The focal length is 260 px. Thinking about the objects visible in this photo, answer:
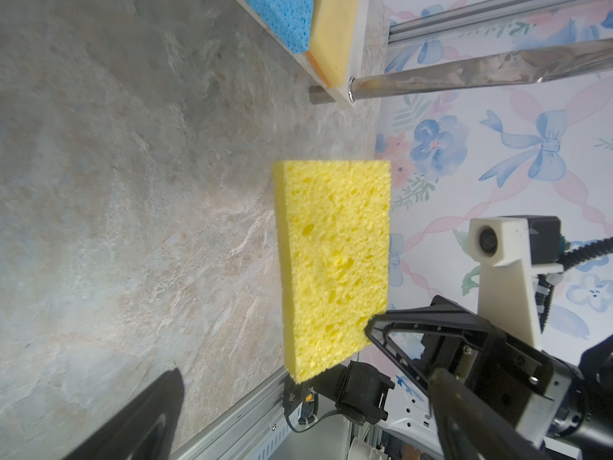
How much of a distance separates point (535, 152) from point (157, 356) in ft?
2.581

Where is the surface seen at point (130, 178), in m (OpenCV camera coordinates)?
(-0.138, -0.038, 0.202)

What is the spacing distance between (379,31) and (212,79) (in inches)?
20.90

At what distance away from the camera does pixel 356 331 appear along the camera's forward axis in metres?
0.174

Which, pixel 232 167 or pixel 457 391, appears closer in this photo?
pixel 457 391

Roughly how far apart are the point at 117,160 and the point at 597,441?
0.389 meters

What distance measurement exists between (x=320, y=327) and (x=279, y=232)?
0.061 meters

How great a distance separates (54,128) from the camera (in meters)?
0.162

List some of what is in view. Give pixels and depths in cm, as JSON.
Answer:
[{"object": "sponge", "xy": [333, 270], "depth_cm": 15.6}]

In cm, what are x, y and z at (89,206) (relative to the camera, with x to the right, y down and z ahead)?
(-15.3, -1.5, 18.1)

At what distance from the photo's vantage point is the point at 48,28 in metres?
0.156

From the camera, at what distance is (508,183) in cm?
60.6

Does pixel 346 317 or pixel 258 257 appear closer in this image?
pixel 346 317

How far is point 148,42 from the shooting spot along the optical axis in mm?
202

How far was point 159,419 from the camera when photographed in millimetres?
77

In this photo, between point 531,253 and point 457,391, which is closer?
point 457,391

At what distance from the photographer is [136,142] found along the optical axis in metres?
0.203

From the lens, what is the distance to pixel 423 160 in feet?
2.312
